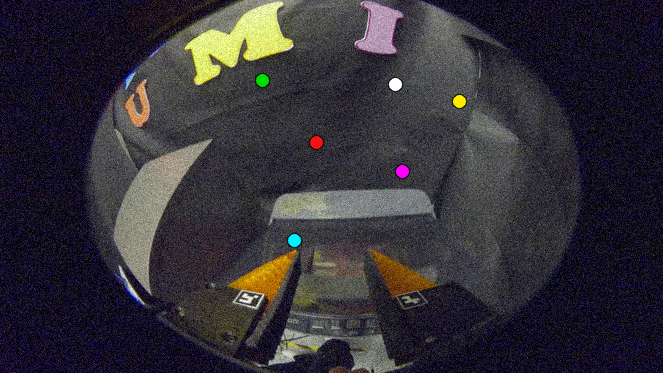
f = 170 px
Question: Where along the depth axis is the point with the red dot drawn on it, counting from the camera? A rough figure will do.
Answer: Estimated at 669mm.

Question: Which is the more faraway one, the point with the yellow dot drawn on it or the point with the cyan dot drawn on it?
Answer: The point with the yellow dot drawn on it, I'd say.

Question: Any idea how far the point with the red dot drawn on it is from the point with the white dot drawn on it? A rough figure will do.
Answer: Roughly 411mm in a straight line.

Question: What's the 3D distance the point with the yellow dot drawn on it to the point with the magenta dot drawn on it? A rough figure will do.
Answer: I'd say 483mm.

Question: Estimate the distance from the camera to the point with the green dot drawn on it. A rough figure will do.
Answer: Around 373mm.

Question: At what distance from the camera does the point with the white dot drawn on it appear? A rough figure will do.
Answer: About 421mm from the camera.

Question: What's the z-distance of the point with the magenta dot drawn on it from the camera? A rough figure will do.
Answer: 770mm.

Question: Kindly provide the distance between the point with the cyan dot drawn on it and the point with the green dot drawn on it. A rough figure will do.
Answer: Roughly 533mm in a straight line.

